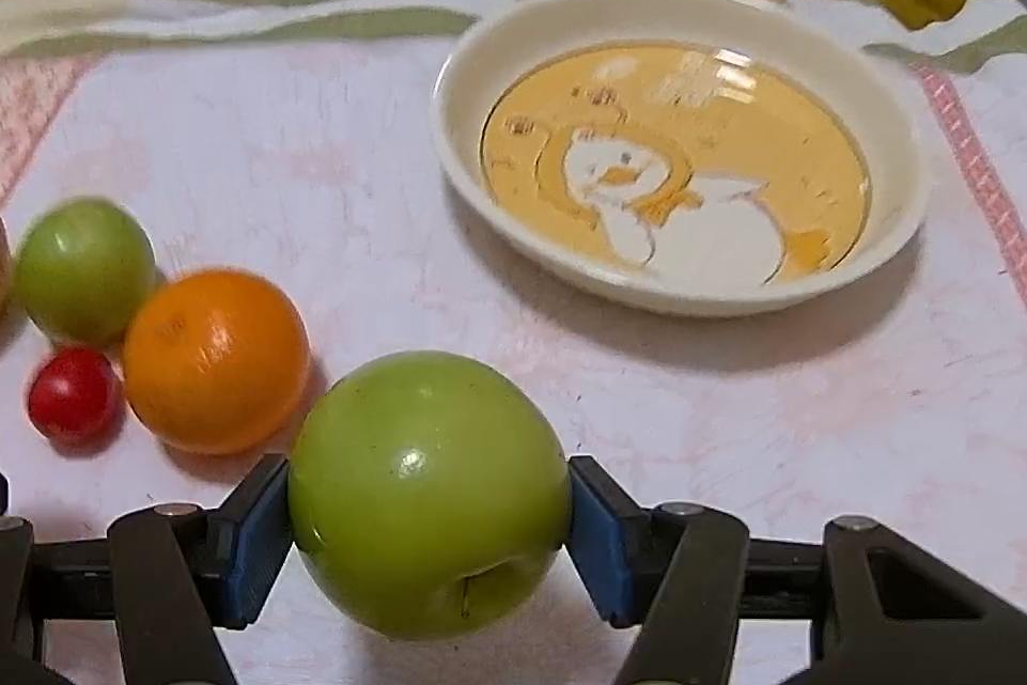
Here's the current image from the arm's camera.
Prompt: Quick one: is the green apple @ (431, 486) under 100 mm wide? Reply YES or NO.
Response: YES

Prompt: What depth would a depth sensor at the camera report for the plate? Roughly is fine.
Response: around 315 mm

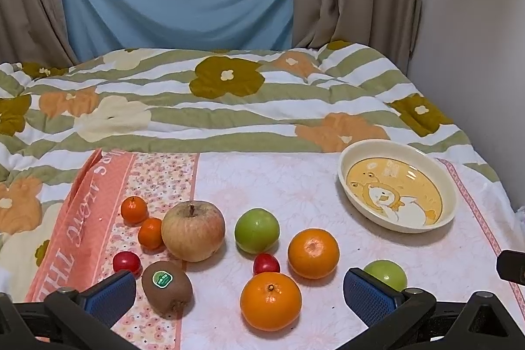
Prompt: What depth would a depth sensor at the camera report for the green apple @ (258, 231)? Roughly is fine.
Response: around 367 mm

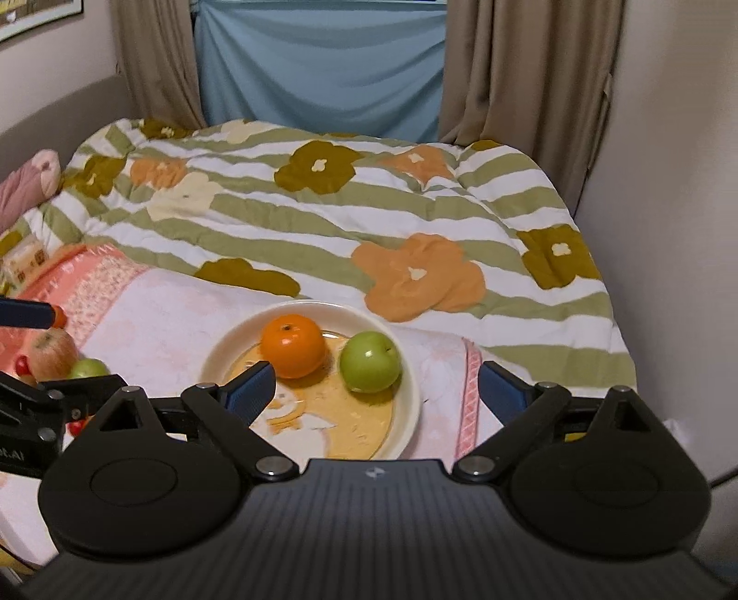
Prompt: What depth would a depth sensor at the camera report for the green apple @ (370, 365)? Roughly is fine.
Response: around 278 mm

